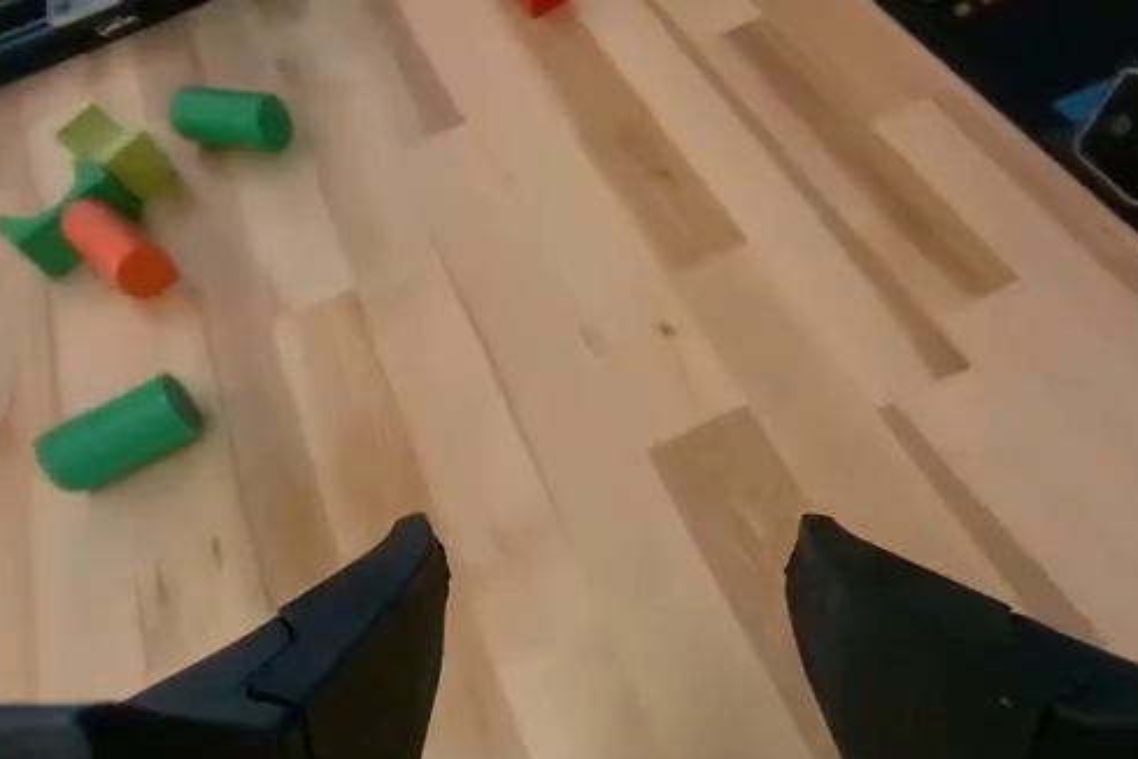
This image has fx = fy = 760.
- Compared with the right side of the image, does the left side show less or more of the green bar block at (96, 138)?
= more
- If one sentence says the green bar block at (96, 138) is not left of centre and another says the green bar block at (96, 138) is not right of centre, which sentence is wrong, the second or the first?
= the first
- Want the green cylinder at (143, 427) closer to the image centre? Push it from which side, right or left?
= left
